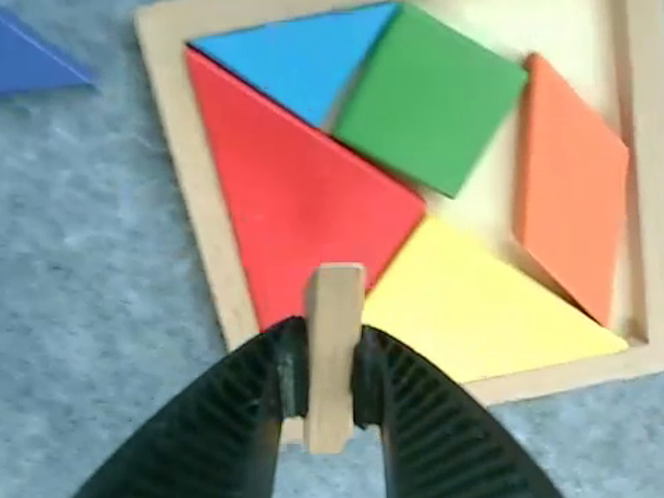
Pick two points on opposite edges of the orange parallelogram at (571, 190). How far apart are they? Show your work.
Actual size ≈ 2.8 cm
Opposite edges: (515, 186), (627, 194)
Size in pixels = √((627 - 515)² + (194 - 186)²) = 112 px
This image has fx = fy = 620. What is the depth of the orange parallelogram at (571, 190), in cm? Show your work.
Depth = focal length × actual size / size in pixels = 620 × 2.8 / 112 = 15.5 cm
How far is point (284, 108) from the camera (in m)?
0.15
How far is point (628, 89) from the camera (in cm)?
15.2
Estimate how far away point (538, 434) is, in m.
0.19
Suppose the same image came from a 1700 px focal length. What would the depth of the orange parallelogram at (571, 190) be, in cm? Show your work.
Depth = focal length × actual size / size in pixels = 1700 × 2.8 / 112 = 42.5 cm
